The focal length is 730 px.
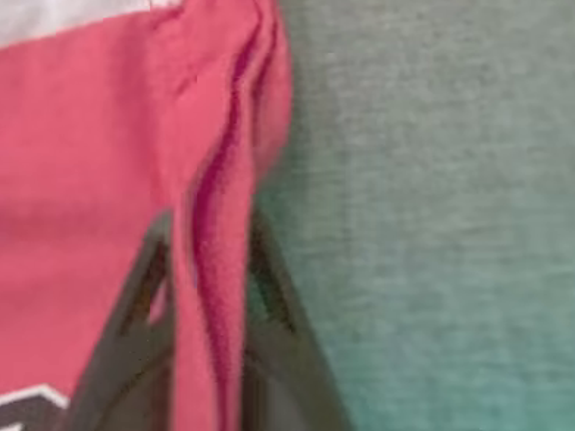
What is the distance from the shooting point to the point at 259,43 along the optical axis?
10.7cm

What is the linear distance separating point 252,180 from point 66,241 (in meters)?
0.028

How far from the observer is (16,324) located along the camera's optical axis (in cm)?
9.5

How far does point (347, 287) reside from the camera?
0.325ft

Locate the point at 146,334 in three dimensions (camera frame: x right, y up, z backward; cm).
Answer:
(-1.5, -1.3, -7.9)

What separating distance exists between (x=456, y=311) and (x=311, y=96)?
4.0 centimetres

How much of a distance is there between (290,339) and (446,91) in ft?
0.162

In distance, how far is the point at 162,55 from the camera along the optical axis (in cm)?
10.9

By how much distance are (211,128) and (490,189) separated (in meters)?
0.039

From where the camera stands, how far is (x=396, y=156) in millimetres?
106

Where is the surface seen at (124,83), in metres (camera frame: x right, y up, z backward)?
(-0.025, 0.020, -0.107)

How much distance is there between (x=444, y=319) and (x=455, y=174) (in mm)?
21

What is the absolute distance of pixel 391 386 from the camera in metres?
0.093

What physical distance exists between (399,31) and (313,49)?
0.045 ft

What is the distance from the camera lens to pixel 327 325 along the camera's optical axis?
0.319 feet

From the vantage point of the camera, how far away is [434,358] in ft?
0.308

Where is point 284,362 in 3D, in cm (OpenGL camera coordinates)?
(-0.1, -1.5, -7.7)

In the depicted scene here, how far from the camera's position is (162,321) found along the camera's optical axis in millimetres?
80
